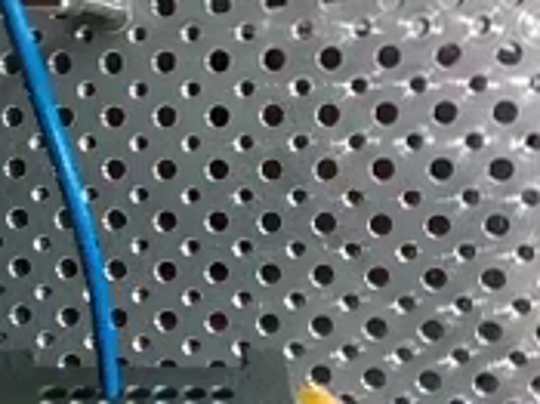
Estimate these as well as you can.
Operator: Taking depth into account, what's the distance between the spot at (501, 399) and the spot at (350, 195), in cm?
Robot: Roughly 9.6 centimeters.
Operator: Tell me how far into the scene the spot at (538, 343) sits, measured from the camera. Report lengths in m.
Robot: The camera is 0.360 meters from the spot at (538, 343).
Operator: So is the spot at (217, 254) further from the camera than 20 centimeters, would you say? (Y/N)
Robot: Y
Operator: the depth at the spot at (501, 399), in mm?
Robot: Roughly 363 millimeters from the viewpoint.
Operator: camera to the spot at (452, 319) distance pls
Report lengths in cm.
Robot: I'd estimate 36.0 centimeters.
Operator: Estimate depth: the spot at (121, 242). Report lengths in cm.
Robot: Maybe 36.0 centimeters.
